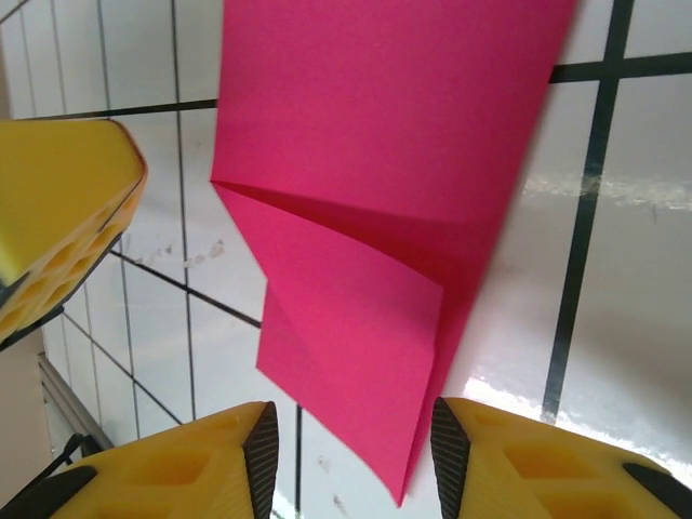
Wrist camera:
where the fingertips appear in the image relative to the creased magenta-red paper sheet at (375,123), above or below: Below.
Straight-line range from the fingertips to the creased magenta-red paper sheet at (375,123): 9.0 centimeters.
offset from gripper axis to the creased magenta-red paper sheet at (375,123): Right: 0.7 centimeters; up: 5.2 centimeters.
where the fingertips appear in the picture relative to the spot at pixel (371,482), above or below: Above.
